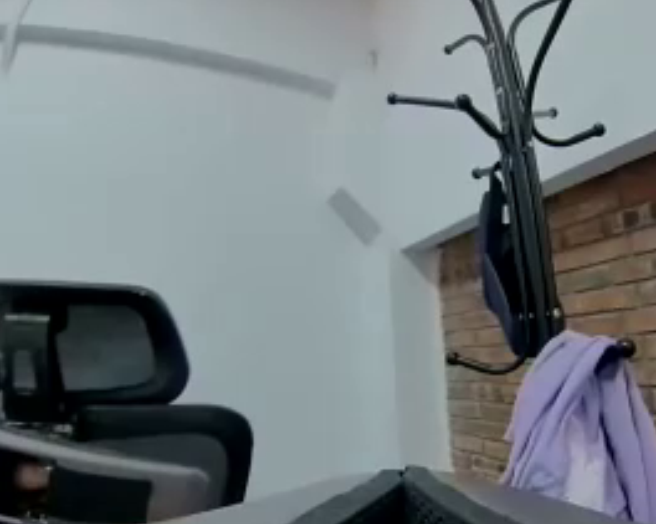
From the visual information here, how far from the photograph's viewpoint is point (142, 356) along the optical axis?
0.483 m

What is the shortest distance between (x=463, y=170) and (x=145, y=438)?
96.6cm

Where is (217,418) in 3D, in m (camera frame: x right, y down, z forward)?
(-0.153, 0.207, 0.482)

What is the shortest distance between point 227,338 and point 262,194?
503 millimetres

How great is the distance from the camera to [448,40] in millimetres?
1103

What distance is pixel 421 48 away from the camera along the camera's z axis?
4.097 ft

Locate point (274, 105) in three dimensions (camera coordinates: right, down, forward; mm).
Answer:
(-215, -598, 1413)

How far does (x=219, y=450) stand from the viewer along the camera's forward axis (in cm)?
47.9

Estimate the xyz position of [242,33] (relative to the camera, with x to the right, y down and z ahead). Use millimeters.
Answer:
(-364, -907, 1403)

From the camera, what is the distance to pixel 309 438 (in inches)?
44.92

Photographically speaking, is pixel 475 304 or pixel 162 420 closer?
pixel 162 420

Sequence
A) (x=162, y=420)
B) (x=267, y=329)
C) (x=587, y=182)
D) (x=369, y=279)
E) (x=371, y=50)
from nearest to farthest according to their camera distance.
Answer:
(x=162, y=420) < (x=587, y=182) < (x=267, y=329) < (x=369, y=279) < (x=371, y=50)

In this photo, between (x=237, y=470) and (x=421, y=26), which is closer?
(x=237, y=470)

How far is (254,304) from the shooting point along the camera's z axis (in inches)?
47.97

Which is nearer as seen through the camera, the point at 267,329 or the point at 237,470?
the point at 237,470

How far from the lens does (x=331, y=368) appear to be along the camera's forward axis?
123.6cm

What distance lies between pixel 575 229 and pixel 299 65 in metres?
1.203

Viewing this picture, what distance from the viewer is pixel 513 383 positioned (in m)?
0.930

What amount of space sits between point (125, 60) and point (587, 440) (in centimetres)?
167.7

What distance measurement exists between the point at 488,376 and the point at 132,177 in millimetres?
1286

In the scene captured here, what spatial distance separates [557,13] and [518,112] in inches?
5.93

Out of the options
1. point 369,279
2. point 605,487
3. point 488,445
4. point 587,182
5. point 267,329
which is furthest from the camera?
point 369,279

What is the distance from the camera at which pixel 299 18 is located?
1510 mm
